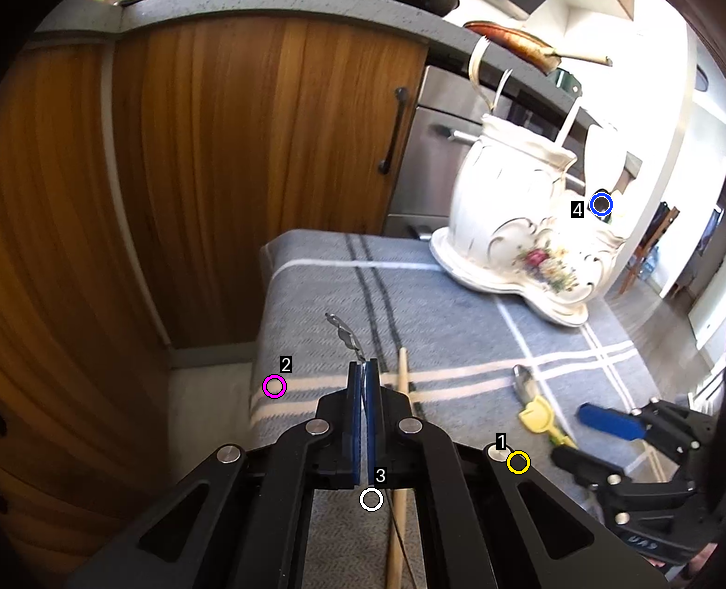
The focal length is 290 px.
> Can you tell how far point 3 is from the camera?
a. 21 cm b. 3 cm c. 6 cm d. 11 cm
d
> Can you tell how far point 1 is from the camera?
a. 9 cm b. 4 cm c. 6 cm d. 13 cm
c
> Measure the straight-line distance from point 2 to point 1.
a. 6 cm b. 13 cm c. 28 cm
b
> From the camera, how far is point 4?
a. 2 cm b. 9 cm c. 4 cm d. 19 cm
d
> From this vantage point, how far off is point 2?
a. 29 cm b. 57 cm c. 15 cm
c
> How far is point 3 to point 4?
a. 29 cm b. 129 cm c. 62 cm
a
